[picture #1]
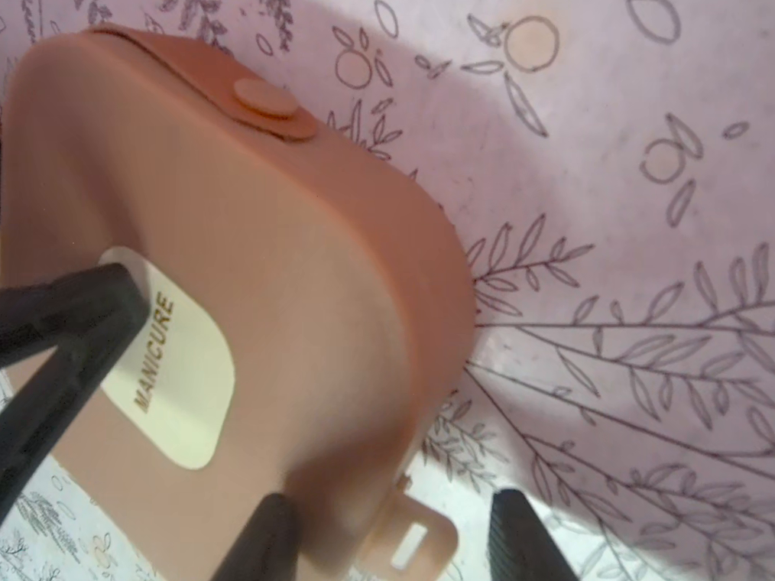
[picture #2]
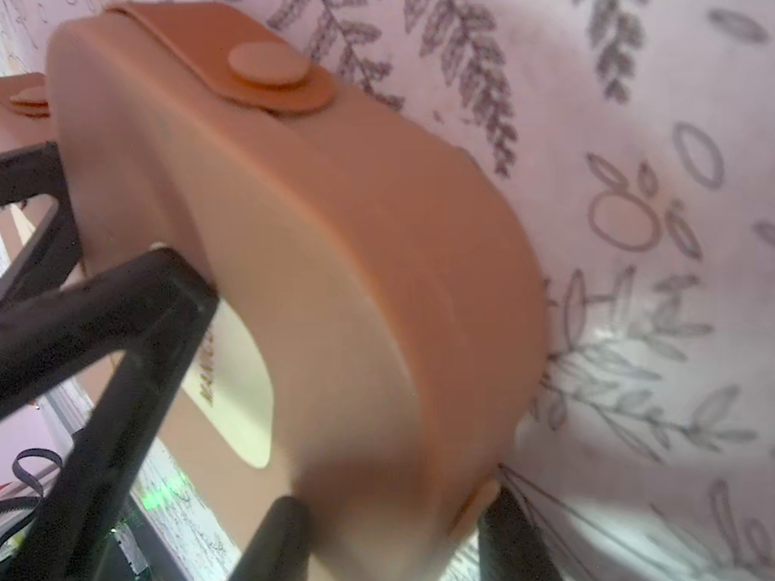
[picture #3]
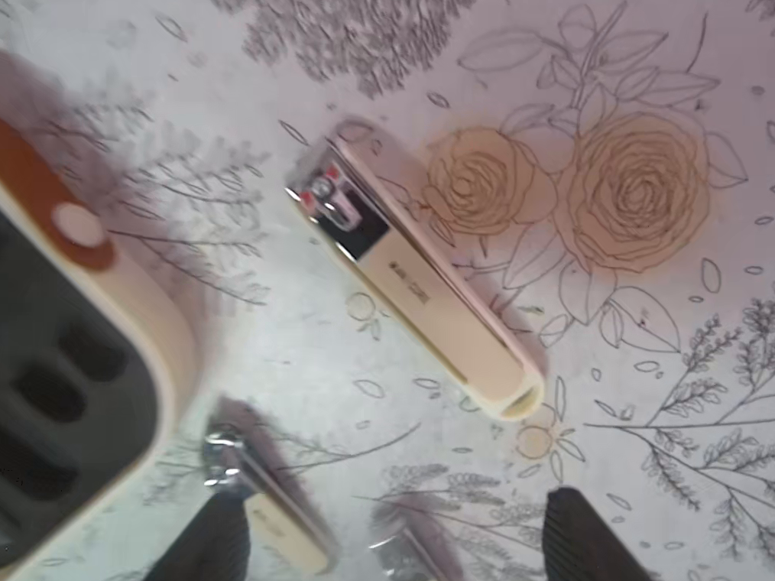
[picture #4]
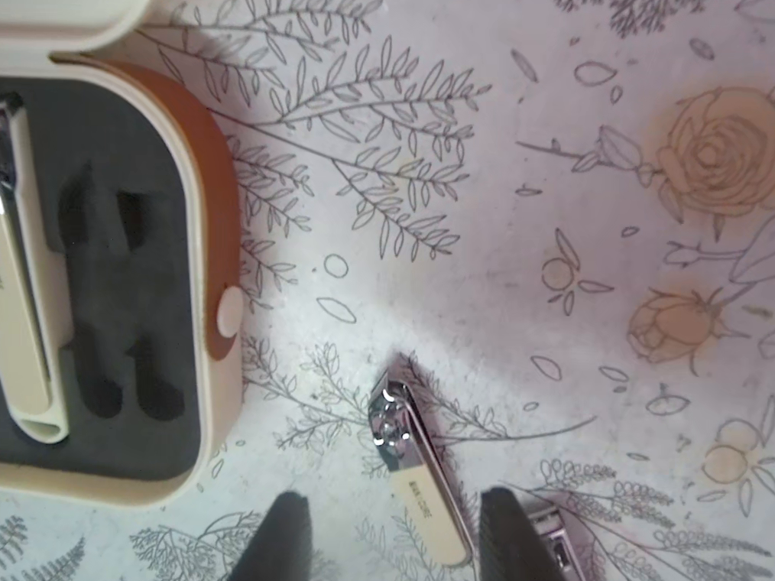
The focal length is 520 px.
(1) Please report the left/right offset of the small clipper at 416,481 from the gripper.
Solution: right by 0.006 m
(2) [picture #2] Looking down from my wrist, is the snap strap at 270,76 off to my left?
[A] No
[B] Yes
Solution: B
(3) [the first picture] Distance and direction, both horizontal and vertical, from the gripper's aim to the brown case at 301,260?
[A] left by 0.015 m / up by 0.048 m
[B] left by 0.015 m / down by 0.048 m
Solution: A
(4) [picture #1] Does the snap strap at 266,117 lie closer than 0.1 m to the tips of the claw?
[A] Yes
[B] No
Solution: A
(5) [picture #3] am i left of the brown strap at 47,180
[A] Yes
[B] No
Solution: B
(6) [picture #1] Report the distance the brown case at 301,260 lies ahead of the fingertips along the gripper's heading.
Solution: 0.009 m
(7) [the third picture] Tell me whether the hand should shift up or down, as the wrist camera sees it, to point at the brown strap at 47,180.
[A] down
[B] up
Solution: B
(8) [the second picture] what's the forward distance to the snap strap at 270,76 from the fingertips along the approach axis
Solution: 0.018 m
